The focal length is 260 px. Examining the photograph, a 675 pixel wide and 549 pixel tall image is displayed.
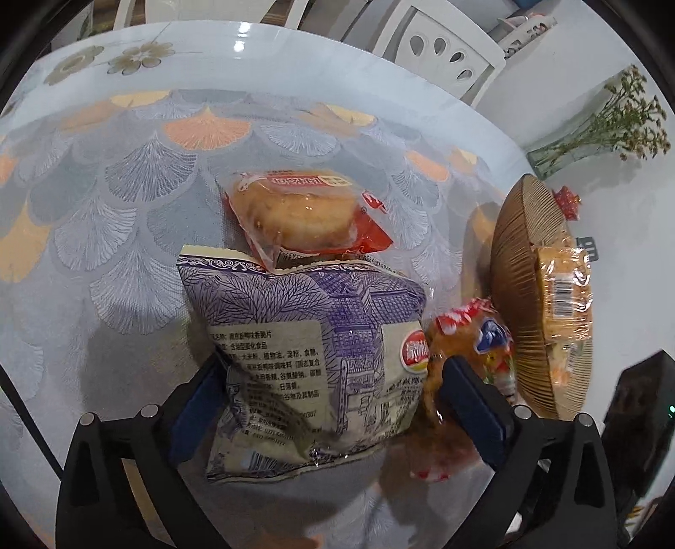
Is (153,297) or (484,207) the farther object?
(484,207)

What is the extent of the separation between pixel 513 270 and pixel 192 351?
200 millimetres

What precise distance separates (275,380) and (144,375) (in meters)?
0.07

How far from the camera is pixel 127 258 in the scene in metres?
0.10

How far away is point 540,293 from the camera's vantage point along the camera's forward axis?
14.7 cm

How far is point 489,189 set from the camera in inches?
11.11

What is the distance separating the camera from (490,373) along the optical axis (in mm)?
115

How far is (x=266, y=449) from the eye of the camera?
0.09 m

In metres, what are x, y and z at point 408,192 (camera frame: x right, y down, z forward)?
(0.057, -0.070, 0.189)

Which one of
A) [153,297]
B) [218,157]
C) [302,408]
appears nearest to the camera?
[302,408]

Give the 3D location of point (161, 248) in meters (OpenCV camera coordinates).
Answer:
(-0.084, -0.016, 0.105)

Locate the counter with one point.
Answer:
(105, 210)

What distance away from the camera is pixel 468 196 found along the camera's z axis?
23.8cm

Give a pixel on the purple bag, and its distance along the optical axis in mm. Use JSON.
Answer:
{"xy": [304, 359], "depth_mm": 76}

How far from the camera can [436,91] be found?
341 millimetres

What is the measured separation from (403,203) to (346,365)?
0.14 metres

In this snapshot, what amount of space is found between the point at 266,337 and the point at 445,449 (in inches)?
4.10

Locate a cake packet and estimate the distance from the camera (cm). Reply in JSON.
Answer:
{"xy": [304, 210], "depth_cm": 10.0}

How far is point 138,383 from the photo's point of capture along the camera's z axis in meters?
0.09

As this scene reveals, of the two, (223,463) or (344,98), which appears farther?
(344,98)
